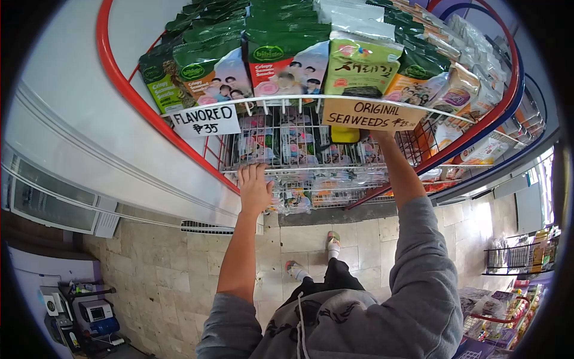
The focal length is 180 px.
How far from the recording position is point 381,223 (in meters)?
1.344

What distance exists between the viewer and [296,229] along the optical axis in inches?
54.26

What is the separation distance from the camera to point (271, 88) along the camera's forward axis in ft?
0.692

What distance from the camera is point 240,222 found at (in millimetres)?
447

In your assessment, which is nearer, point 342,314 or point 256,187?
point 342,314

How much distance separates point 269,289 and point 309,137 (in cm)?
119.2

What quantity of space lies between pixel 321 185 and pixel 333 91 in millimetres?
642

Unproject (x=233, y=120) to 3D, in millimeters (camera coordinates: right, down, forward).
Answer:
(-74, -91, 249)

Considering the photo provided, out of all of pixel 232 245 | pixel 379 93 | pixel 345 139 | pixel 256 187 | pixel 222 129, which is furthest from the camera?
pixel 345 139

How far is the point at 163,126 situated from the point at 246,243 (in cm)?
30.6

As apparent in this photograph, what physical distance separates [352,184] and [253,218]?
468 millimetres

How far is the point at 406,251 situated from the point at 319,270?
115.1cm

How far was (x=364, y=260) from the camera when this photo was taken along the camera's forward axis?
1.289 meters

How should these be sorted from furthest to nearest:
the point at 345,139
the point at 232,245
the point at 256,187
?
the point at 345,139 > the point at 256,187 > the point at 232,245

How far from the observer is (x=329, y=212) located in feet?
4.569

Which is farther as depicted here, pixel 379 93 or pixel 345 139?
pixel 345 139

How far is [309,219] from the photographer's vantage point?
4.608 ft

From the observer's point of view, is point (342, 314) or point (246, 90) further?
point (342, 314)

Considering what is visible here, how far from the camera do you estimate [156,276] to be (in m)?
1.295

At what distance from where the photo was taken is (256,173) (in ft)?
1.594

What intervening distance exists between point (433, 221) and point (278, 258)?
1215mm

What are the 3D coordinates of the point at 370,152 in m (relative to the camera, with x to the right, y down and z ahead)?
(0.309, -0.113, 0.609)

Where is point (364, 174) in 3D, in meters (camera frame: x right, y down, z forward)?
(0.305, -0.034, 0.660)
